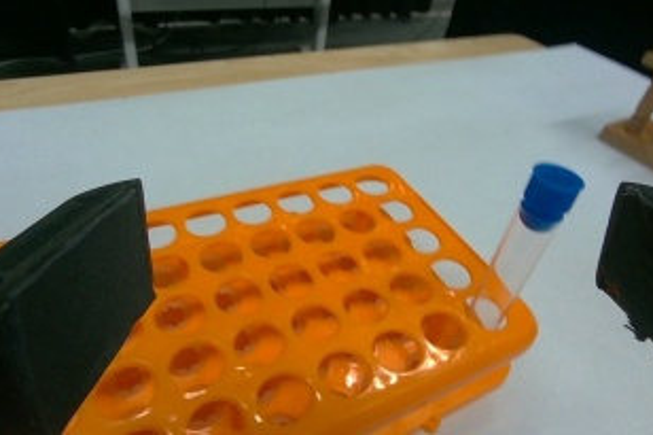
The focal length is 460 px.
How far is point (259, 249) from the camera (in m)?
0.205
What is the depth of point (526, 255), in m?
0.164
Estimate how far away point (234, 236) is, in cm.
20.4
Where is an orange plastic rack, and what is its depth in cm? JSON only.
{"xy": [310, 334], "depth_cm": 17.5}
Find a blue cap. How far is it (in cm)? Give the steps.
Position in the image: (554, 187)
Edge pixels: (533, 228), (563, 169)
Size in the image = √((563 − 533)² + (228 − 169)²) = 66 px
Real size ≈ 2.2 cm
Depth = focal length × real size / size in the image = 460 × 2.2 / 66 = 15.3 cm
